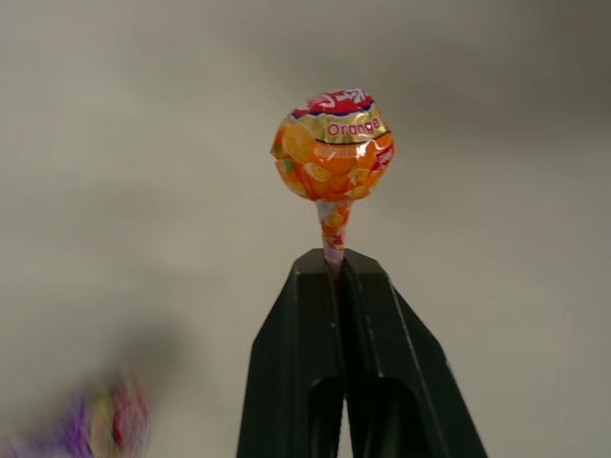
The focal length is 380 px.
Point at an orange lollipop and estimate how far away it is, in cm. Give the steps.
Position in the image: (334, 148)
Edges: (301, 196), (393, 146)
Size in the image = √((393 − 301)² + (196 − 146)²) = 105 px
Physical size ≈ 2.3 cm
Depth = focal length × physical size ÷ size in the image = 380 × 2.3 ÷ 105 = 8.3 cm
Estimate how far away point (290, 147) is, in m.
0.084
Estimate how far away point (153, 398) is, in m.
0.158
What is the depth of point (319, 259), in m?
0.089
